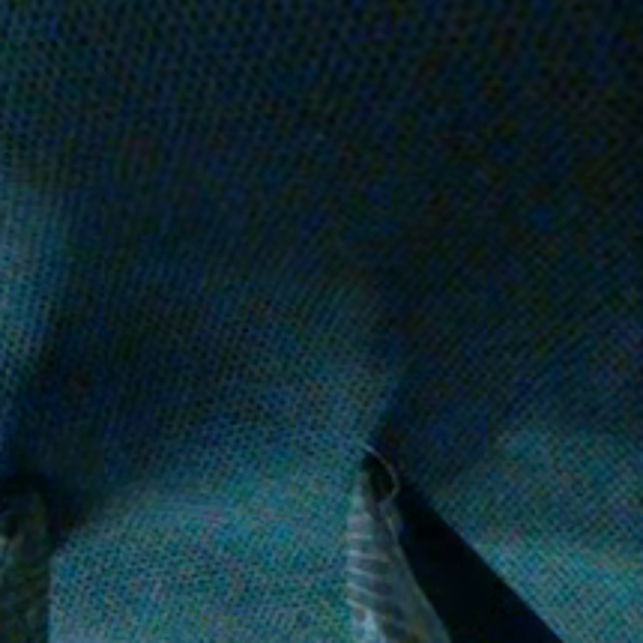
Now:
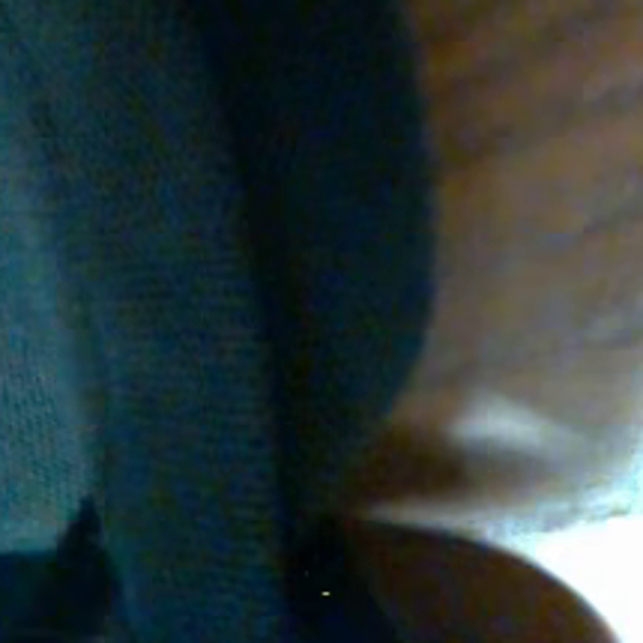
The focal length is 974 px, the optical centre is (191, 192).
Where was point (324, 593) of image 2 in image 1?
on the gripper
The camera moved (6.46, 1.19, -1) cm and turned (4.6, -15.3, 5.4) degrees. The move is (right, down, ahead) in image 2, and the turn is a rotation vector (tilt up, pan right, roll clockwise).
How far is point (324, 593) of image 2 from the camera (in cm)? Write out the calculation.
Match in image 1: it moves with the camera, so can't triangulate
Depth by eye ~ 6.9 cm
